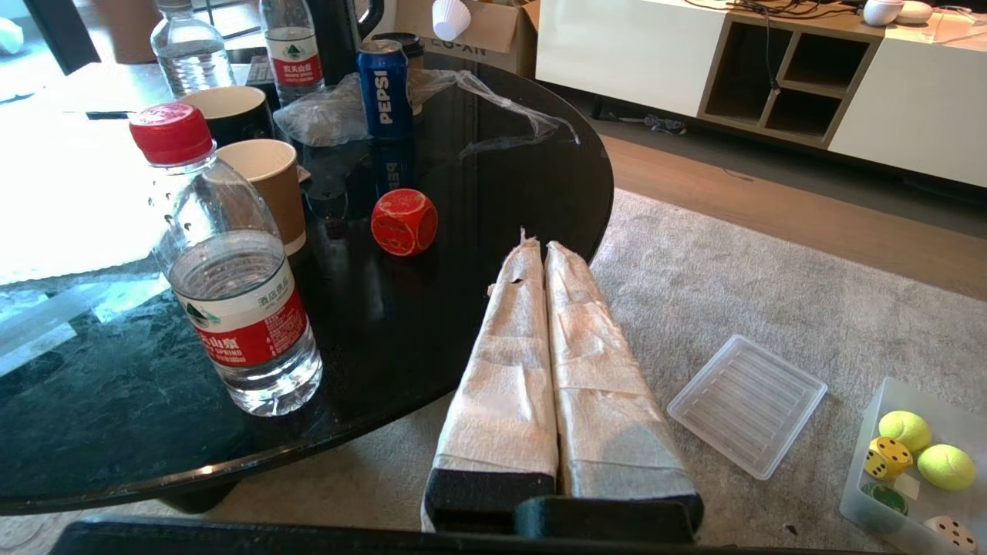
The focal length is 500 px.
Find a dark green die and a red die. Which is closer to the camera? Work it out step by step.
Dark green die: pixel (887, 497), depth: about 74.3 cm
Red die: pixel (402, 221), depth: about 45.7 cm
Compare the depths: 45.7 < 74.3
Closer: red die
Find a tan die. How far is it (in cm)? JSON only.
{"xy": [950, 531], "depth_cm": 71.5}
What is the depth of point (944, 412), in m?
0.893
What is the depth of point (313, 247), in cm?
49.7
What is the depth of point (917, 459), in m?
0.791
